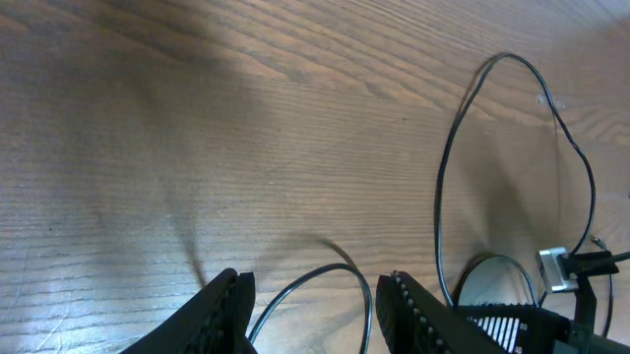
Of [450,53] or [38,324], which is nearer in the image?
[38,324]

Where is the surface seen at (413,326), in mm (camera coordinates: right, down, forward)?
(19, 30, 63)

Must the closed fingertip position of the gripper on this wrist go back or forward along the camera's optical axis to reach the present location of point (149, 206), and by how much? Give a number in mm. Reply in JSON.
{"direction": "forward", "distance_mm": 110}

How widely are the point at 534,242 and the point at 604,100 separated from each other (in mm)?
345

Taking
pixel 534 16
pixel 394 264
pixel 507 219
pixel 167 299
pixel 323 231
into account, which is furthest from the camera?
pixel 534 16

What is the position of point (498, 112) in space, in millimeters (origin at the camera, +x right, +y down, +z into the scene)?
(230, -82, 402)

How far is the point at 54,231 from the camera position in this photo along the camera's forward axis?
18.1 cm

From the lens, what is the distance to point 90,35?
19.3cm

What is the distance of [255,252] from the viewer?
239 millimetres

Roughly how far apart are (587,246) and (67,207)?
67.0 cm

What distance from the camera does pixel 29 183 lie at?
0.578ft

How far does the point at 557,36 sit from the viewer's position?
48.9cm

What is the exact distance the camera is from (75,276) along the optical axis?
0.605ft

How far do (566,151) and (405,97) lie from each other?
34.1cm

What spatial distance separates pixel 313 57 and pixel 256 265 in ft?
0.578

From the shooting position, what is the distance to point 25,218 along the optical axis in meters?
0.175

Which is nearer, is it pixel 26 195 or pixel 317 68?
pixel 26 195

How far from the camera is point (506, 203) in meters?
0.402

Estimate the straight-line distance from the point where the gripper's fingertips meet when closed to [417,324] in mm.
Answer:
38

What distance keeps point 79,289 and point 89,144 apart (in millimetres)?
86

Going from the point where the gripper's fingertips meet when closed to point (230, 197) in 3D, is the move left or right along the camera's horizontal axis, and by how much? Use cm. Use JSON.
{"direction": "left", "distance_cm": 6.1}

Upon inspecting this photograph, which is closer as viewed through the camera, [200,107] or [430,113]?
[200,107]

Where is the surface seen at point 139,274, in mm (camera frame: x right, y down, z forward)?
(-113, 62, 201)

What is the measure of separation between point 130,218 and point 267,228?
0.302ft

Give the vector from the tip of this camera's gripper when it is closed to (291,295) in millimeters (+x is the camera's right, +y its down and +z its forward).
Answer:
(-19, 59, 157)

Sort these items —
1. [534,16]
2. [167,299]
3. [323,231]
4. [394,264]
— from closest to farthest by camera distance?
[167,299] → [323,231] → [394,264] → [534,16]

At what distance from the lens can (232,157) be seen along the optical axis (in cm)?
23.4
